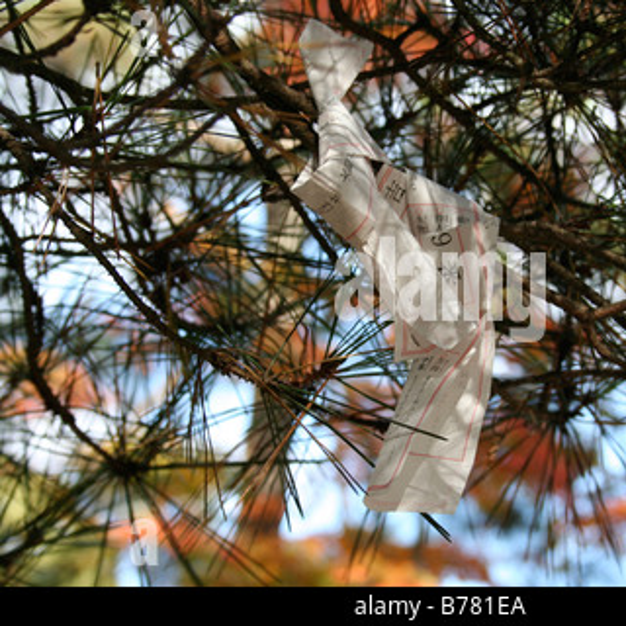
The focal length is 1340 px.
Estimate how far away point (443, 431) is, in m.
0.404
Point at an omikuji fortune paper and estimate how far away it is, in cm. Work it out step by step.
Location: (396, 263)
Edges: (321, 24), (454, 509)
Span in pixels = √((454 - 321)² + (509 - 24)²) = 503 px
Actual span ≈ 15.0 cm
Depth = focal length × actual span / span in pixels = 1340 × 15.0 / 503 = 40.0 cm
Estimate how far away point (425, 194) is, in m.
0.410
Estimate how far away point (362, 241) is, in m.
0.387
